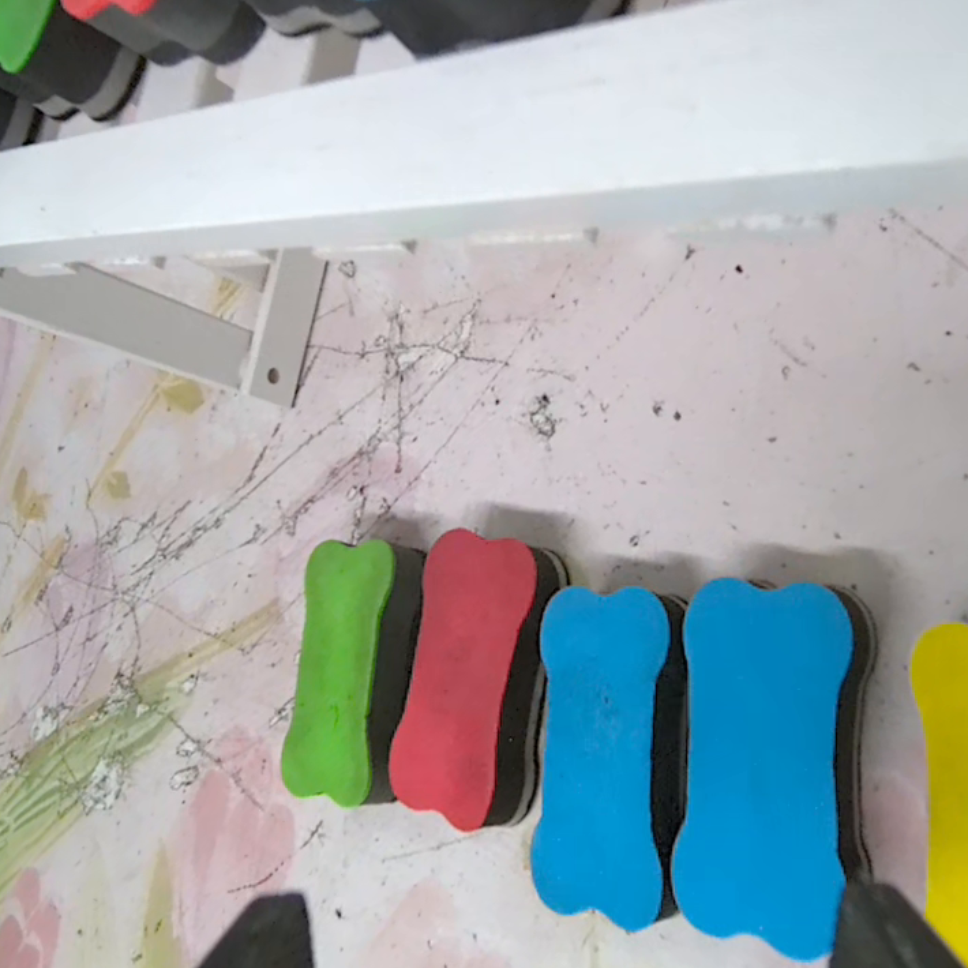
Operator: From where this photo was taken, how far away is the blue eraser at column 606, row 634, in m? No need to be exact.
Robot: Approximately 0.23 m.
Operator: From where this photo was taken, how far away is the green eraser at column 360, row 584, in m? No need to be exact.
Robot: Approximately 0.28 m.
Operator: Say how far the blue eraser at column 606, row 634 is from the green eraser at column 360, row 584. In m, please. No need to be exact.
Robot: roughly 0.09 m
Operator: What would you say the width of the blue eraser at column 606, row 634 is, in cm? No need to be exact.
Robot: Maybe 3 cm.
